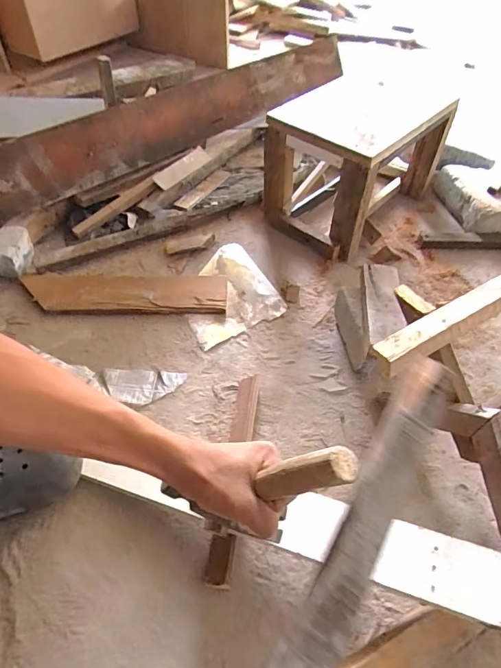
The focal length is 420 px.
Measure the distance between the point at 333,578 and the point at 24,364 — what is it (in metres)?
0.28

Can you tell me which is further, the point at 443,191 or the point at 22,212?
the point at 443,191

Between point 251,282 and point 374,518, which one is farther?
point 251,282

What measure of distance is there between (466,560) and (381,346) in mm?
229

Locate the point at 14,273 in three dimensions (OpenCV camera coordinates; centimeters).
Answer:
(-42.2, -10.8, 75.8)

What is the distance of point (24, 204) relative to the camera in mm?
786

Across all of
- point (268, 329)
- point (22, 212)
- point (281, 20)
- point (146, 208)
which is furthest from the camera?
point (281, 20)

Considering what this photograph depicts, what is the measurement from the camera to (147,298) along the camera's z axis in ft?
2.41

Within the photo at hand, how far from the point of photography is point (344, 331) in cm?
67.0

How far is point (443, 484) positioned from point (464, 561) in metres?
0.14

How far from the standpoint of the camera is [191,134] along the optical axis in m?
1.03

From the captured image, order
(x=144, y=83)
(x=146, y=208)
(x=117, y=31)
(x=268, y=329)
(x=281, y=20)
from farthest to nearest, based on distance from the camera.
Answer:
(x=281, y=20) > (x=117, y=31) > (x=144, y=83) > (x=146, y=208) > (x=268, y=329)

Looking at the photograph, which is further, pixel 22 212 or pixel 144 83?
pixel 144 83

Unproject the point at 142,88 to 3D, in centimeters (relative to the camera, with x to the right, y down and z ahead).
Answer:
(-30.1, -68.4, 117.9)

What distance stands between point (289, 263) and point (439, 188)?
0.44 metres

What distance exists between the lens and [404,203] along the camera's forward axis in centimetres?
101.0

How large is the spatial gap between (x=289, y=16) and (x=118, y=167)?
149.9cm

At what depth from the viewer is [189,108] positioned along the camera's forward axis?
971 mm

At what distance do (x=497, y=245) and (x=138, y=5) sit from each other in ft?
4.19

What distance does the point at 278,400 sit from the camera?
62.8cm

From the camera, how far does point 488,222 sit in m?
0.87

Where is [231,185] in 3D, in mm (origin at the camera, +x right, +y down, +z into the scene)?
(-45, -352, 1004)

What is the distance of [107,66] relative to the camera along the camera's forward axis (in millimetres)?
826
